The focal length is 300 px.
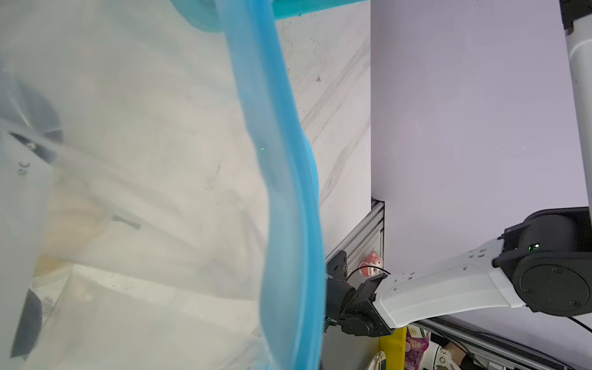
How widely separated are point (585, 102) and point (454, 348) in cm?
80.0

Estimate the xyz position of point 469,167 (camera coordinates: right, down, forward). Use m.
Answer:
(0.370, -0.034, 0.646)

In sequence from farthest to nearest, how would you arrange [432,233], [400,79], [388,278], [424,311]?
[432,233] → [400,79] → [388,278] → [424,311]

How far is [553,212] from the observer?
0.971 feet

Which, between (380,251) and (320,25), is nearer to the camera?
(320,25)

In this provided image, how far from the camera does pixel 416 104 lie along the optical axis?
2.174ft

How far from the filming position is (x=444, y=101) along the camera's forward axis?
62.8 cm

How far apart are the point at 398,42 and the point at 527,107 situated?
0.883 feet

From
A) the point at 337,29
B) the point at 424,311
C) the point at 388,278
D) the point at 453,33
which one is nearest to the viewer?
the point at 424,311

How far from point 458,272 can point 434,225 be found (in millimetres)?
433

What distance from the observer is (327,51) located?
0.493 meters

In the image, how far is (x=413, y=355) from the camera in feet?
3.035

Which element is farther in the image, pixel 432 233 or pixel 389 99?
pixel 432 233

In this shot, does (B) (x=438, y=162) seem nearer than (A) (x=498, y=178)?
No

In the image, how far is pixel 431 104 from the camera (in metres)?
0.645

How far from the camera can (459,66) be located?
593 mm

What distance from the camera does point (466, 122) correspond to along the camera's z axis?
2.028ft

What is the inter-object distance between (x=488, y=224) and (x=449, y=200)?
0.091 m

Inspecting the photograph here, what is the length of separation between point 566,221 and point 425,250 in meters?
0.518

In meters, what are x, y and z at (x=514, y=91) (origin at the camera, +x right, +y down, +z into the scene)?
(0.401, -0.160, 0.557)

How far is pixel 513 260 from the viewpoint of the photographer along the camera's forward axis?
28.5cm

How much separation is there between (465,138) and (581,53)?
1.530 feet

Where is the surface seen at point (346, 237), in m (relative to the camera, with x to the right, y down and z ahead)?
(0.106, 0.104, 0.641)
